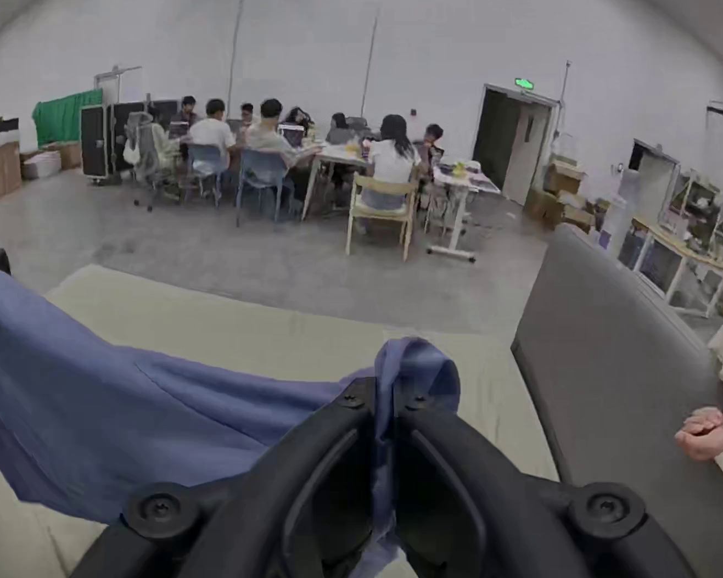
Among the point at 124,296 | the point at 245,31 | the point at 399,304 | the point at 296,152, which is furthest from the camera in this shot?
the point at 245,31

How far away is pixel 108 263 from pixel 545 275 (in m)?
3.001

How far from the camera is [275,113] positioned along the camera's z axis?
241.5 centimetres

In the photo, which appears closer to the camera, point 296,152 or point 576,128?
point 296,152

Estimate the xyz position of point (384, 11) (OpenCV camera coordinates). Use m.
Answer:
(0.276, -4.259, 3.538)

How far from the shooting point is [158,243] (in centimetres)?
248.8

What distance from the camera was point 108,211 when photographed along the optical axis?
294.2 centimetres

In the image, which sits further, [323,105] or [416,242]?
[323,105]

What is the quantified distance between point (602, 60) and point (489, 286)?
502.5 centimetres

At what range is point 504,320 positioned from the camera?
221.9 centimetres

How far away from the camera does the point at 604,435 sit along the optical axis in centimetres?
51.8

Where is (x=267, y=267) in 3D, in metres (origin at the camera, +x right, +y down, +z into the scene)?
(-0.751, -0.161, 2.432)

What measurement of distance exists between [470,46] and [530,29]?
3.792 ft

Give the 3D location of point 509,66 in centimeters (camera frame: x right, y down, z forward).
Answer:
(234.4, -353.0, 375.3)

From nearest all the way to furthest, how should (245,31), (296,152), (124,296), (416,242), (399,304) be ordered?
(124,296)
(399,304)
(296,152)
(416,242)
(245,31)

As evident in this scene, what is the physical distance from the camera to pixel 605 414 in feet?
1.745

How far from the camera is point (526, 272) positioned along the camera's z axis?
9.818 ft

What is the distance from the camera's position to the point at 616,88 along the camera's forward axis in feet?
11.585

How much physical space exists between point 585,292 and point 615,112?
5.929 metres

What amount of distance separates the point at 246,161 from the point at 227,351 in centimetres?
230.1

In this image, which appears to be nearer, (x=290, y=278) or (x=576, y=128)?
(x=290, y=278)

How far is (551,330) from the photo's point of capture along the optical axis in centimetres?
82.8

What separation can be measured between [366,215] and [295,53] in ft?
11.761
